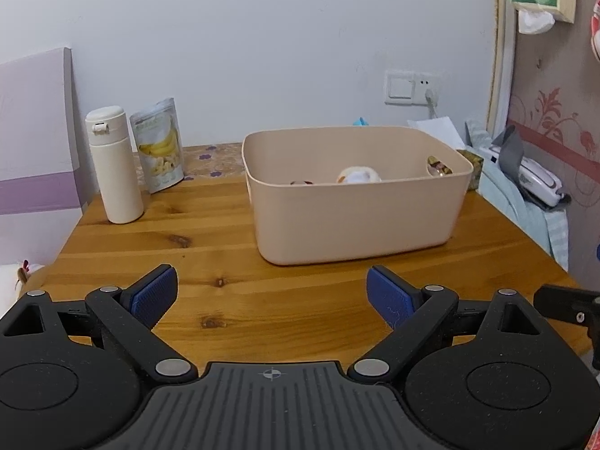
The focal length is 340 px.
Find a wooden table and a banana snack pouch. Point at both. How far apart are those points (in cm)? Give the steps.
Wooden table: pixel (183, 255), depth: about 43.2 cm
Banana snack pouch: pixel (159, 144), depth: about 58.6 cm
Difference across the image: about 19.0 cm
Depth difference = 58.6 - 43.2 = 15.4 cm
Distance = sqrt(difference across the image^2 + depth difference^2) = sqrt(19.0^2 + 15.4^2) = 24.5 cm
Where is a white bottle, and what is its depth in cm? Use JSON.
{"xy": [113, 164], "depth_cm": 45.8}
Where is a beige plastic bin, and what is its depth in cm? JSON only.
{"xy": [357, 209], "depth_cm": 35.2}
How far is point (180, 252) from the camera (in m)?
0.44
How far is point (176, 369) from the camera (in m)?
0.06
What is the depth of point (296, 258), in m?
0.39
